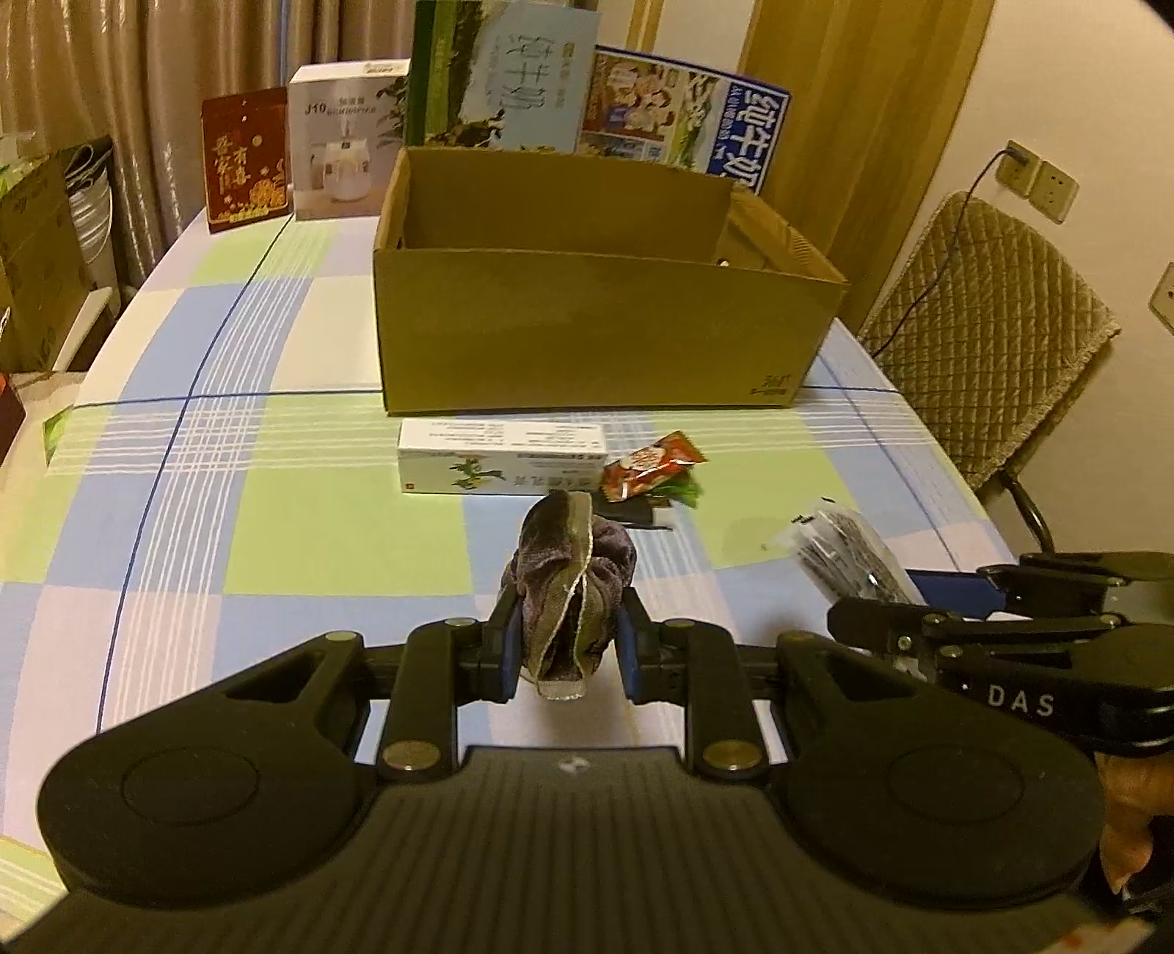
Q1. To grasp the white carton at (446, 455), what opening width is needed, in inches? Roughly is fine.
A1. Roughly 2 inches

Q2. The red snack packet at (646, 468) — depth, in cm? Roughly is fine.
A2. Roughly 35 centimeters

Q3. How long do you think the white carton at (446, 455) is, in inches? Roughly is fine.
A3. Roughly 5 inches

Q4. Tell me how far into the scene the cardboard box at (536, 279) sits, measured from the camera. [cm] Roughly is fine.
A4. Roughly 32 centimeters

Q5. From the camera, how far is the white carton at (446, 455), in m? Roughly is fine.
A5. Roughly 0.32 meters

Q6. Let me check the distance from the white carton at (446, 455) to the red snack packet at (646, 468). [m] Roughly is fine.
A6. Roughly 0.13 meters

